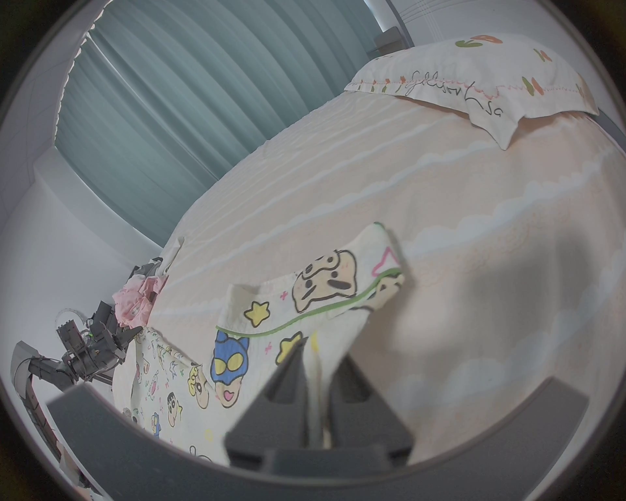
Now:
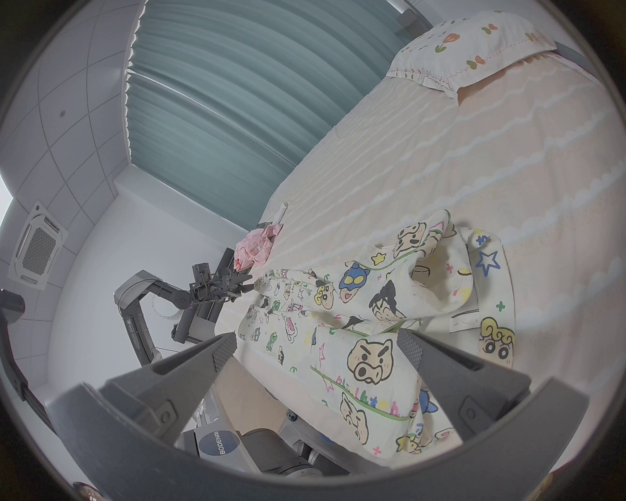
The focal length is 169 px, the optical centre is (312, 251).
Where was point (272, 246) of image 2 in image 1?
[151, 311]
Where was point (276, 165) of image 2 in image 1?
[199, 179]
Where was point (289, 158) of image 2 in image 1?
[215, 174]
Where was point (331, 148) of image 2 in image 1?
[251, 170]
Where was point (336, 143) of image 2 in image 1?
[258, 164]
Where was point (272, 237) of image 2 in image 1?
[152, 295]
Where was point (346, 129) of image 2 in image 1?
[276, 147]
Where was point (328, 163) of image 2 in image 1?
[236, 194]
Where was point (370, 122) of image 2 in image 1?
[307, 141]
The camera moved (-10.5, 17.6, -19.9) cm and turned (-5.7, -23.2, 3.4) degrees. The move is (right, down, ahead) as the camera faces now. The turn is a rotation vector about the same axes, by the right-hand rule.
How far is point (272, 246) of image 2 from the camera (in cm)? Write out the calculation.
Same point in image 1: (151, 311)
Lens distortion: too large to triangulate
Depth ~ 74.0 cm
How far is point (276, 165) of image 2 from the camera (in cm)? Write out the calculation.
Same point in image 1: (199, 179)
Lens distortion: too large to triangulate
Depth ~ 172.5 cm
